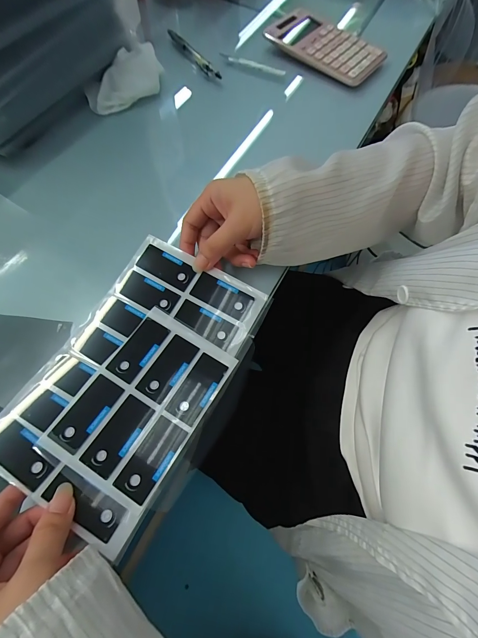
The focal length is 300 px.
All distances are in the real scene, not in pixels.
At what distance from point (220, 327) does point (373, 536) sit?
0.207 m

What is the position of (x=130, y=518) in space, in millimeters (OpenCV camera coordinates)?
(-79, 146, 217)

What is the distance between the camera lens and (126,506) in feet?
0.717

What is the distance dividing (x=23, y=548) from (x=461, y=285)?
1.191 ft

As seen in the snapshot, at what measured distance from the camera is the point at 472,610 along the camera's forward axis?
0.149m

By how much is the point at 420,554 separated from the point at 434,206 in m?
0.311

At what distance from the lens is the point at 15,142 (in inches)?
14.26

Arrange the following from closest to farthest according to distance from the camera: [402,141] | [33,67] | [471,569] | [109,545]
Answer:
[471,569], [109,545], [402,141], [33,67]

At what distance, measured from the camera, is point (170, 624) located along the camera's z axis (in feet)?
1.986

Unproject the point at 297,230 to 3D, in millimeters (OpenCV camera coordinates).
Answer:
(53, -81, 271)

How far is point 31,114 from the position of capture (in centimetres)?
36.6

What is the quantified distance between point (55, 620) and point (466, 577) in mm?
210

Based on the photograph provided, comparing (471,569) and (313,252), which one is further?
(313,252)

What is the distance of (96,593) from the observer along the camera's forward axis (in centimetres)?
16.6

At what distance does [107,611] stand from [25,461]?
12.1cm

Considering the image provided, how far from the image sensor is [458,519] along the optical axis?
17.9cm

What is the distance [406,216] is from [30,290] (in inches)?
22.53

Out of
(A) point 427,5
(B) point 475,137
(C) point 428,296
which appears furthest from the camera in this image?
(A) point 427,5

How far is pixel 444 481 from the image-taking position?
0.642 feet

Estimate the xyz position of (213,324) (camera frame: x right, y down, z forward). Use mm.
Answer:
(-25, 5, 283)

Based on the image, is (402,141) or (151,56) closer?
(402,141)

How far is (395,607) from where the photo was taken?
0.730ft

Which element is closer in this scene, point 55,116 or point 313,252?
point 313,252
